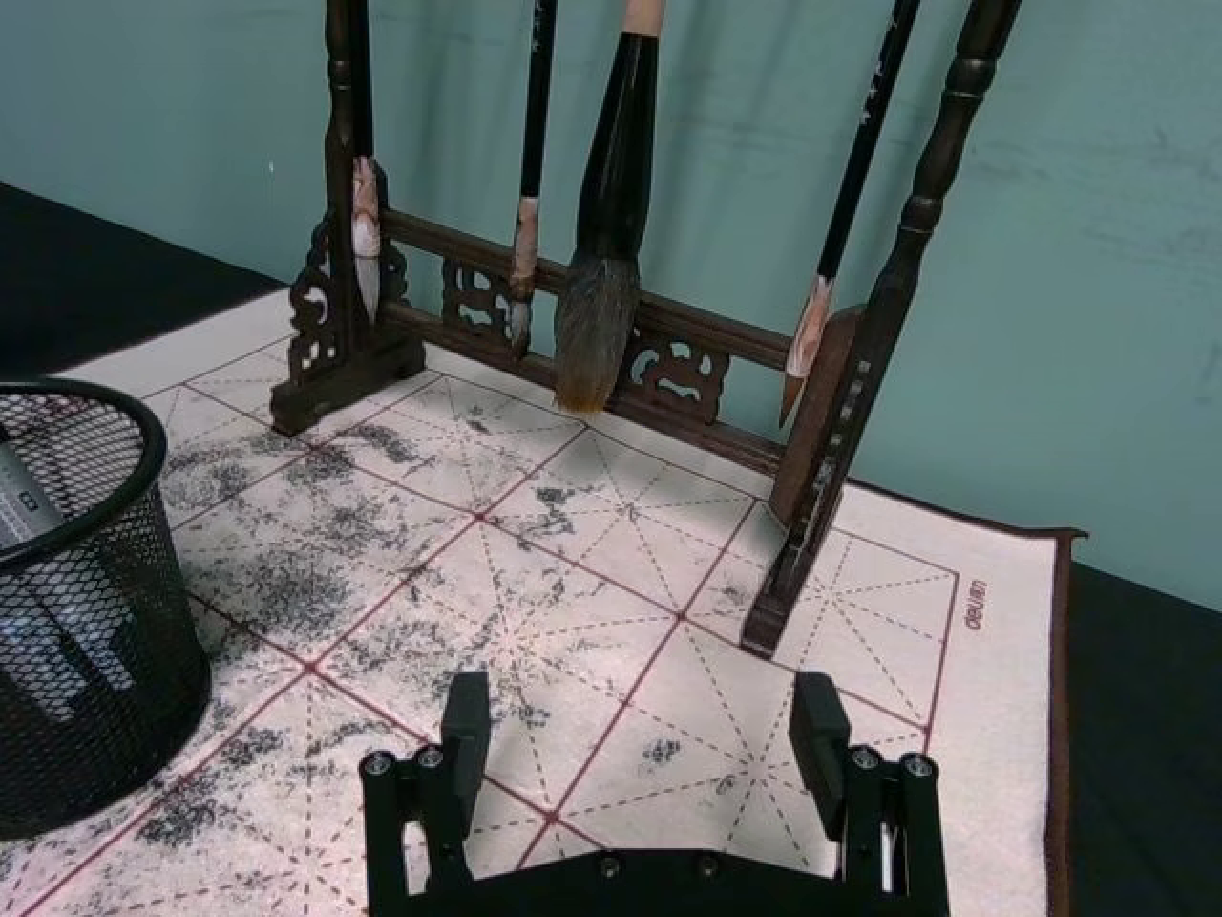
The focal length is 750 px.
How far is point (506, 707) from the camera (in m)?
0.26
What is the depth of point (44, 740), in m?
0.19
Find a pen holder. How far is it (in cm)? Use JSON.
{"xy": [86, 633], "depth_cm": 18.8}
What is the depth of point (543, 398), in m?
0.43
